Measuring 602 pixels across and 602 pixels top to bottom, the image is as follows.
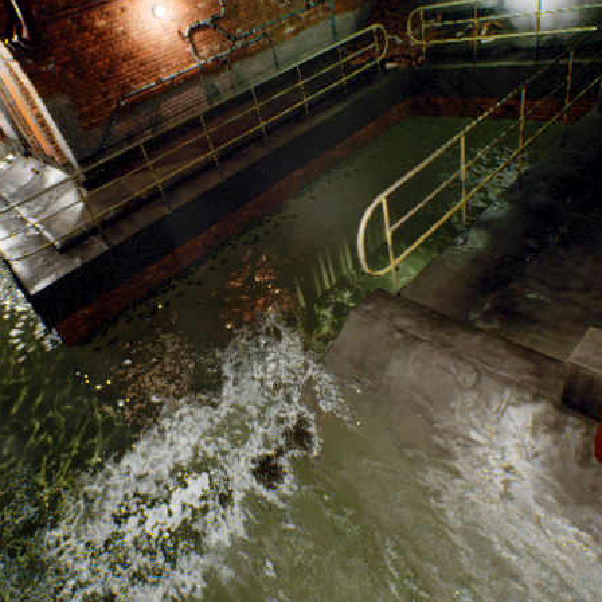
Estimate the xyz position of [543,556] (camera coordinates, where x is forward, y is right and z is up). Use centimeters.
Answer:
(281, 138, -145)

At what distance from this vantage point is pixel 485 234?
16.6ft

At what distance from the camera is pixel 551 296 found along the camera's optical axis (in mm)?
4010

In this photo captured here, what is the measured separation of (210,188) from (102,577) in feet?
24.4

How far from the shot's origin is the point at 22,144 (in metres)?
11.4

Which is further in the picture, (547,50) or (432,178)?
(432,178)

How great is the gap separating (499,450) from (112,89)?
8830 millimetres

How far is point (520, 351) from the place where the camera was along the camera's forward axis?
11.4 feet

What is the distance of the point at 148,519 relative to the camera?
8.53m

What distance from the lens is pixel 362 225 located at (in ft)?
11.7

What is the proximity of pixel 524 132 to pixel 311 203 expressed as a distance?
197 inches

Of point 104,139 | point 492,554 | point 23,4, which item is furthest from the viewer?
point 104,139

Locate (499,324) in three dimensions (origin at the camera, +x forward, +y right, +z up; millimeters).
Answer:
(3914, 1680, -173)

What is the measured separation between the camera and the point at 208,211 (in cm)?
803

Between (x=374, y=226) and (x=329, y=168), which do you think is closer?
(x=329, y=168)

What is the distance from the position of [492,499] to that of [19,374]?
46.3ft

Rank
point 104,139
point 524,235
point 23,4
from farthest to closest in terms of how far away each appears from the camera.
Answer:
point 104,139, point 23,4, point 524,235

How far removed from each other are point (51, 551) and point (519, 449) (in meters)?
9.57

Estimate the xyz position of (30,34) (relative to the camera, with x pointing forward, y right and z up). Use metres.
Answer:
(5.61, -3.99, 3.94)

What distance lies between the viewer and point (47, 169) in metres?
10.1

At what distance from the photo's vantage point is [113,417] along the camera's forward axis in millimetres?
9861

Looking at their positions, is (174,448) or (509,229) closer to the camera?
(509,229)

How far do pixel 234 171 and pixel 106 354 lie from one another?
4.21m
